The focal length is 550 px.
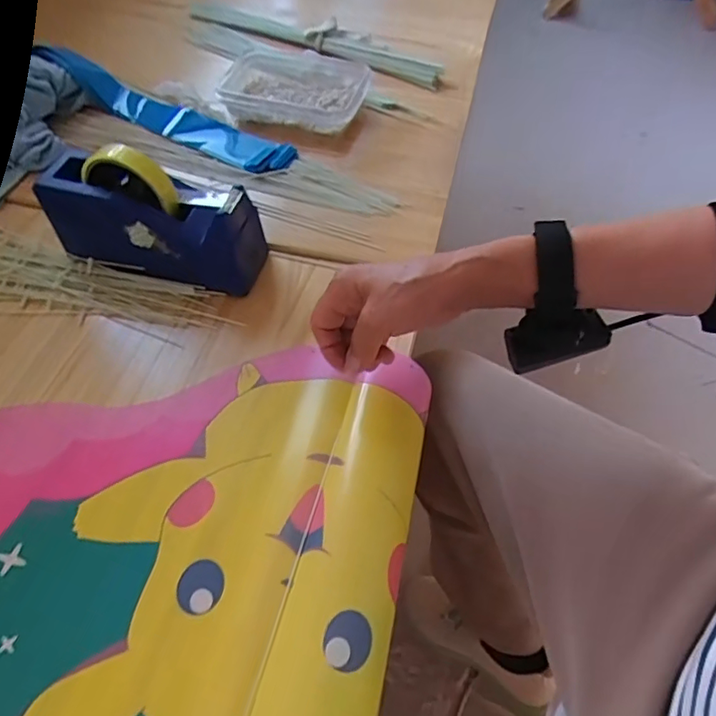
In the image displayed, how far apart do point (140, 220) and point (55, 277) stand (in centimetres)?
12.3

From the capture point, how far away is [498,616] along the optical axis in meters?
0.698

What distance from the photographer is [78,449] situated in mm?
465

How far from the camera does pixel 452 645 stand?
0.796 m

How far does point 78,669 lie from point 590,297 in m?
0.432

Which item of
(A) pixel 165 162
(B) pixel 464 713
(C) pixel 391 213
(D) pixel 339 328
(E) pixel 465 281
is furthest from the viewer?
(B) pixel 464 713

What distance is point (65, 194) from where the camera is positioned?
1.673 feet

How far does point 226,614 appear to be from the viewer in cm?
39.6

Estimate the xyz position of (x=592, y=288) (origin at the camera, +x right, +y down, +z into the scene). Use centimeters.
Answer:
(15.7, -4.7, 37.1)

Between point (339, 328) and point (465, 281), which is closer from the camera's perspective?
point (465, 281)

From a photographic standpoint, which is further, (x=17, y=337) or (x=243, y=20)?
(x=243, y=20)

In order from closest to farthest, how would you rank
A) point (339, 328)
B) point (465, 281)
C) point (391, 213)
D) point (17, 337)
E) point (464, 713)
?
point (465, 281), point (339, 328), point (17, 337), point (391, 213), point (464, 713)

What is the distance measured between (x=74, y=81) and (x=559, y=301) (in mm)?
675

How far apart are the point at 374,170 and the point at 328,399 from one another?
0.303 meters

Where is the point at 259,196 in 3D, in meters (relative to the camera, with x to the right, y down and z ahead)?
(-0.112, -0.183, 0.630)

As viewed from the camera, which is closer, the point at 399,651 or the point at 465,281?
the point at 465,281

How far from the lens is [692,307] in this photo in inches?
14.64

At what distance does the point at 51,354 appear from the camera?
1.711 feet

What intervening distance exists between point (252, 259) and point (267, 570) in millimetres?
282

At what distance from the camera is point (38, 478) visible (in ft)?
1.477

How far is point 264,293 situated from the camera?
0.563 m

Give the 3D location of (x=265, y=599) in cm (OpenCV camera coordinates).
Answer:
(-6.7, 17.5, 40.0)

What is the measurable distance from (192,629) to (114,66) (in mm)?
1046
